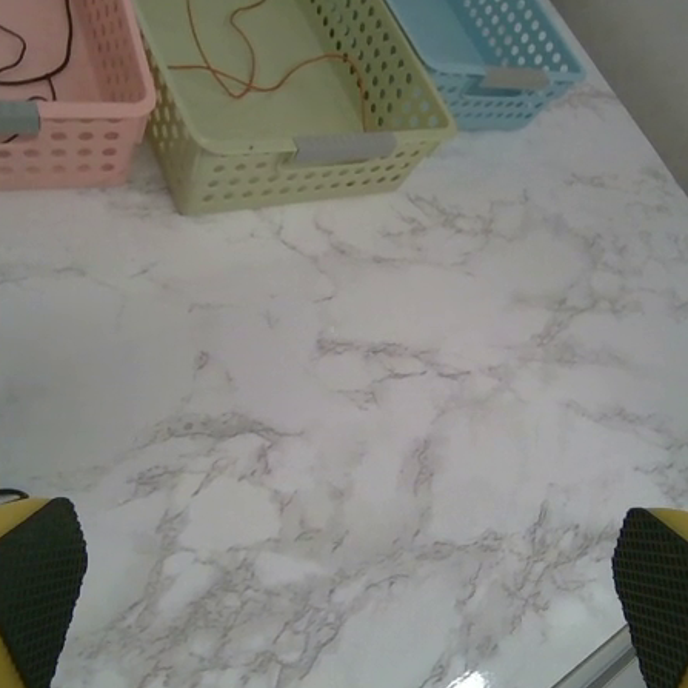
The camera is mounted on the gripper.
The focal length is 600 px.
If you guide a person facing the camera toward the pink basket at (77, 139) by clock directions, with 12 straight ahead, is it closer to 9 o'clock or 3 o'clock? 3 o'clock
Suppose two grippers wait at opposite side edges of the image. Which one, left or right, has the longer reach to the pink basket at (77, 139)? right
